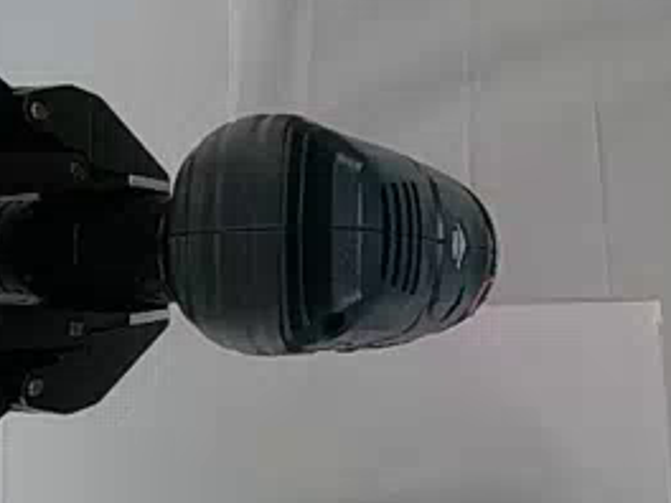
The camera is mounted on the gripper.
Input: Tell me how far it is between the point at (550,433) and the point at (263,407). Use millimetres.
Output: 176 mm
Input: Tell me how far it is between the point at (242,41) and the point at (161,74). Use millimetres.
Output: 201 mm
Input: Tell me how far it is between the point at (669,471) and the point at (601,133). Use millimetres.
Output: 768 mm
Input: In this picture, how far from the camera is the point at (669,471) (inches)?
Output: 12.5 in
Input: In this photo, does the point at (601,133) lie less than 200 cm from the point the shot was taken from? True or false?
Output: true
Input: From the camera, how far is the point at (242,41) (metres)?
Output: 0.983 m
